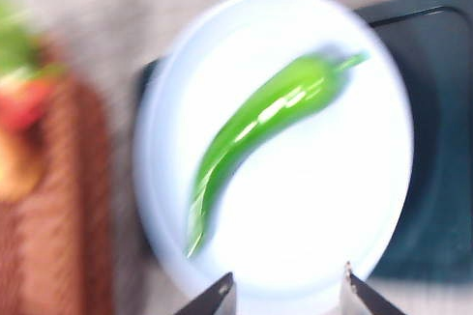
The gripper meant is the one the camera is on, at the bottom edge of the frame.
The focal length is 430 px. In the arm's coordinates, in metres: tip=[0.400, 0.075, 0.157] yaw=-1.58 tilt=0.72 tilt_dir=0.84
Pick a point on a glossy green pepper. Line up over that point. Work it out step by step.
Glossy green pepper: pixel (312, 80)
Where the gripper would land: (428, 272)
Offset right in the image: about -0.049 m
Offset up in the image: about 0.105 m
Image right, in the arm's axes = (cos(yaw), sin(yaw)) = (cos(-1.58), sin(-1.58)) = (-0.009, -1.000)
Image up, in the arm's axes = (-sin(yaw), cos(yaw)) = (1.000, -0.009)
Move = offset right * image right + offset up * image up = -0.049 * (-0.009, -1.000) + 0.105 * (1.000, -0.009) = (0.105, 0.048) m
New position = tip + move = (0.400, 0.075) + (0.105, 0.048) = (0.505, 0.123) m
Length of the move = sqrt(0.105^2 + 0.048^2) = 0.115 m
Lined up already (within 0.02 m)? 0.115 >= 0.02, so no
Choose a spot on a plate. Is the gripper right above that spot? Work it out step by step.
Plate: pixel (312, 203)
Where the gripper would land: (428, 272)
Offset right in the image: about -0.069 m
Offset up in the image: about 0.039 m
Image right, in the arm's axes = (cos(yaw), sin(yaw)) = (cos(-1.58), sin(-1.58)) = (-0.009, -1.000)
Image up, in the arm's axes = (-sin(yaw), cos(yaw)) = (1.000, -0.009)
Move = offset right * image right + offset up * image up = -0.069 * (-0.009, -1.000) + 0.039 * (1.000, -0.009) = (0.040, 0.069) m
New position = tip + move = (0.400, 0.075) + (0.040, 0.069) = (0.440, 0.144) m
Length of the move = sqrt(0.040^2 + 0.069^2) = 0.080 m
Lined up (within 0.02 m)? 0.080 >= 0.02, so no
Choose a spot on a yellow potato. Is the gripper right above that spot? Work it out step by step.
Yellow potato: pixel (7, 162)
Where the gripper would land: (428, 272)
Offset right in the image: about -0.349 m
Offset up in the image: about 0.080 m
Image right, in the arm's axes = (cos(yaw), sin(yaw)) = (cos(-1.58), sin(-1.58)) = (-0.009, -1.000)
Image up, in the arm's axes = (-sin(yaw), cos(yaw)) = (1.000, -0.009)
Move = offset right * image right + offset up * image up = -0.349 * (-0.009, -1.000) + 0.080 * (1.000, -0.009) = (0.083, 0.348) m
New position = tip + move = (0.400, 0.075) + (0.083, 0.348) = (0.483, 0.423) m
Length of the move = sqrt(0.083^2 + 0.348^2) = 0.358 m
Lined up (within 0.02 m)? 0.358 >= 0.02, so no
